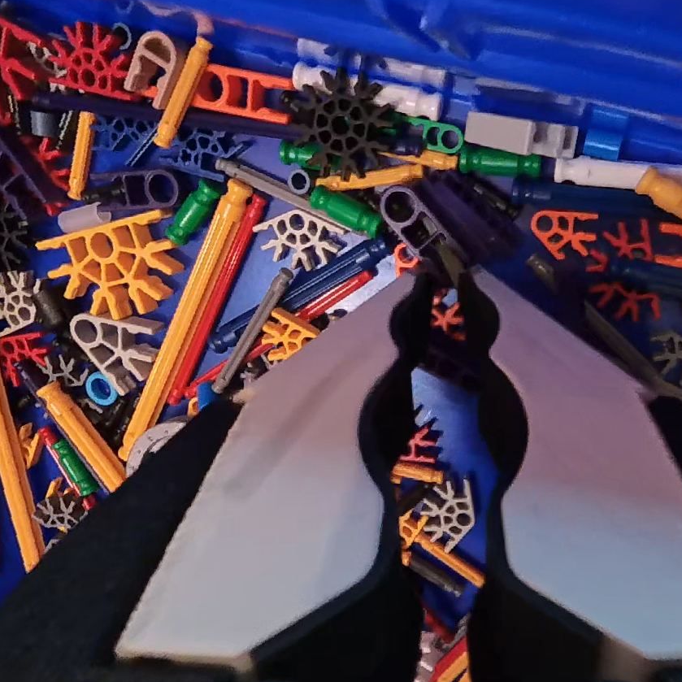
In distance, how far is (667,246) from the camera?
0.13 meters

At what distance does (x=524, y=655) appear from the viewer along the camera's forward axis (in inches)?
2.72

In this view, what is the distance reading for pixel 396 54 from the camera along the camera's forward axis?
10.0 cm

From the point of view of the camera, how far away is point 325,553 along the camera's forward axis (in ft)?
0.24

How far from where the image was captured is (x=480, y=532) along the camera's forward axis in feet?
0.55

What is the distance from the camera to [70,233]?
17.9 centimetres

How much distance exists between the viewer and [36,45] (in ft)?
0.53

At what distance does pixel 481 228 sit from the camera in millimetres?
140
